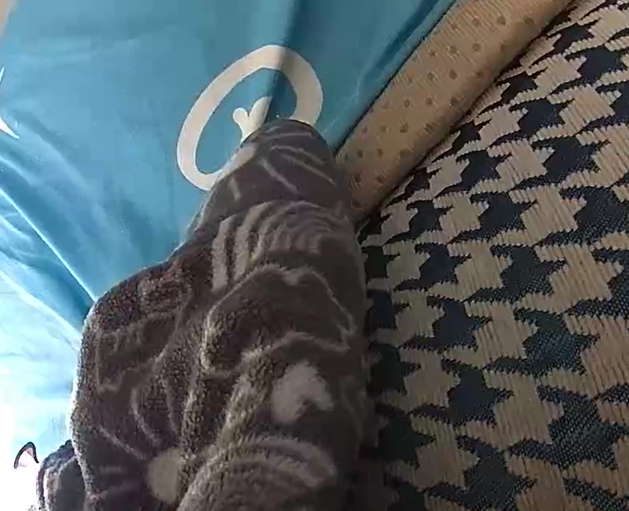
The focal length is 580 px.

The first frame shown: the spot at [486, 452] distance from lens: 4.5 in
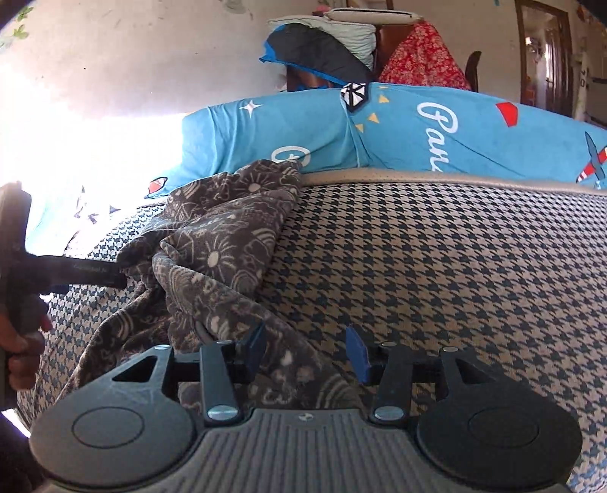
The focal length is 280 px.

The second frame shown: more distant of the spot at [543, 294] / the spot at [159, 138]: The spot at [159, 138]
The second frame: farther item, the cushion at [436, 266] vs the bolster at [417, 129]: The bolster
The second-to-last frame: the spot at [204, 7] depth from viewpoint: 8.0 in
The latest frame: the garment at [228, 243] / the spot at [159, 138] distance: 17.5 in
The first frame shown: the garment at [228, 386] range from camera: 4.4 in
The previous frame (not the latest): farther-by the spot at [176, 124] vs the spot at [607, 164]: 4.3 in
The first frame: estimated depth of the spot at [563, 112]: 5.5 in
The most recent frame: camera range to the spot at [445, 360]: 3.0 in
